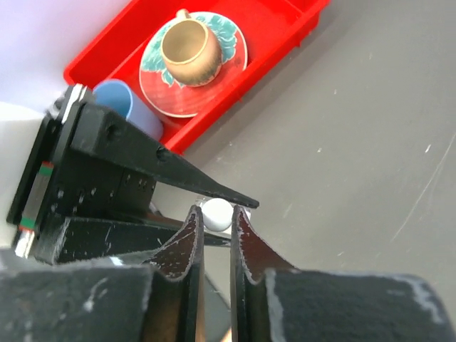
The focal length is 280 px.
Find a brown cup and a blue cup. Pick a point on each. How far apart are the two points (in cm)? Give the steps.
Brown cup: pixel (190, 50), depth ≈ 49.3 cm
Blue cup: pixel (112, 94), depth ≈ 45.9 cm
Gap across the image ≈ 15.2 cm
Depth gap = 49.3 − 45.9 = 3.4 cm
Straight-line distance = √(gap across the image² + depth gap²) = √(15.2² + 3.4²) = 15.6 cm
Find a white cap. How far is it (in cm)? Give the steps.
Pixel: (217, 209)
Edges: (203, 215), (231, 215)
Size in pixels = 231 − 203 = 28 px
True size ≈ 1.3 cm
Depth = focal length × true size ÷ size in pixels = 280 × 1.3 ÷ 28 = 13.0 cm
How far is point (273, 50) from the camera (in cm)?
43.9
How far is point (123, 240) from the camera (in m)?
0.140
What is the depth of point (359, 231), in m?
0.432
